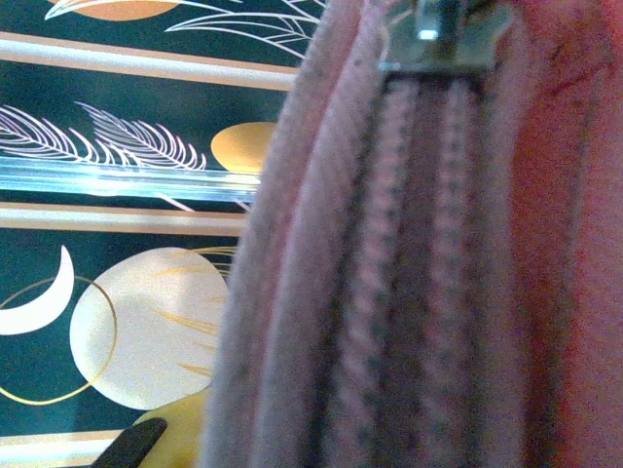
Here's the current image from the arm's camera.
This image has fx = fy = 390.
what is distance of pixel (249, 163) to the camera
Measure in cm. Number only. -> 67.1
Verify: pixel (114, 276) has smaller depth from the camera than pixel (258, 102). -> No
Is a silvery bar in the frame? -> Yes
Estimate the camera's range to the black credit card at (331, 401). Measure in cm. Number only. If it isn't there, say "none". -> none
